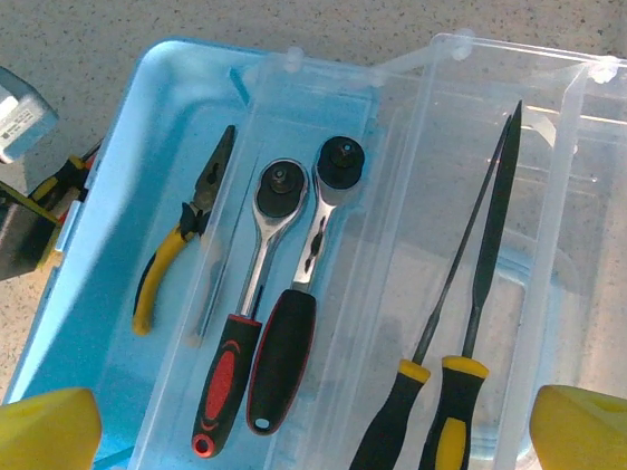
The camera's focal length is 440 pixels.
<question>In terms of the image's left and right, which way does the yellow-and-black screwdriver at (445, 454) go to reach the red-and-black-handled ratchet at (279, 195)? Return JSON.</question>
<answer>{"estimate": "left"}</answer>
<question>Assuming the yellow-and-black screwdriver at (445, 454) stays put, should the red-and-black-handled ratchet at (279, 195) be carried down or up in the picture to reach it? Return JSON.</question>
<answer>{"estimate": "down"}</answer>
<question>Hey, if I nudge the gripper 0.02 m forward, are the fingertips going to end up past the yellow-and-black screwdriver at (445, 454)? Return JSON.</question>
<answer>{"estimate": false}</answer>
